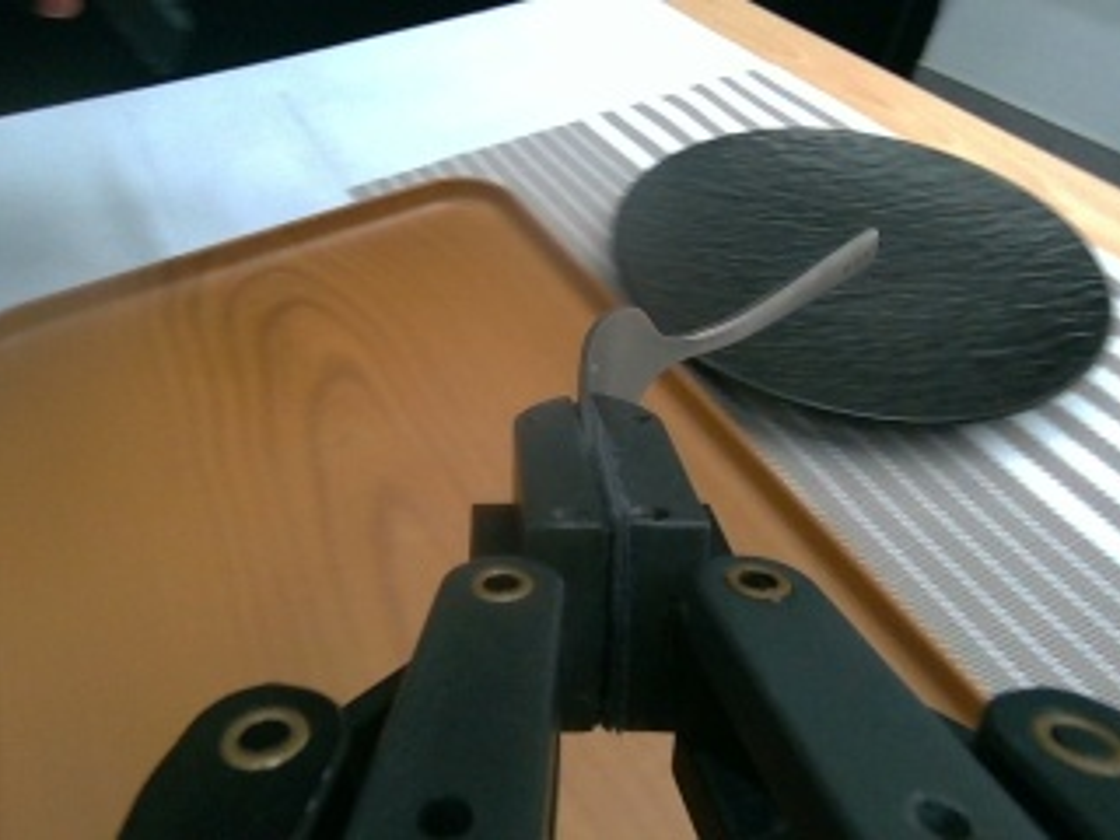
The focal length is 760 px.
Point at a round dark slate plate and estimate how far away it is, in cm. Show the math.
Position in the image: (960, 330)
Edges: (618, 227), (1106, 324)
Span in pixels = √((1106 − 618)² + (324 − 227)²) = 498 px
Physical span ≈ 20.8 cm
Distance = focal length × physical span ÷ span in pixels = 760 × 20.8 ÷ 498 = 31.7 cm
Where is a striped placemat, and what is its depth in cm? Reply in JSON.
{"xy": [1051, 526], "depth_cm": 26.4}
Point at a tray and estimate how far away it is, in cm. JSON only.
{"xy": [232, 411], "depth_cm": 30.6}
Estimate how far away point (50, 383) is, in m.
0.320
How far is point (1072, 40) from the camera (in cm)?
155.4
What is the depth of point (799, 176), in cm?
39.9
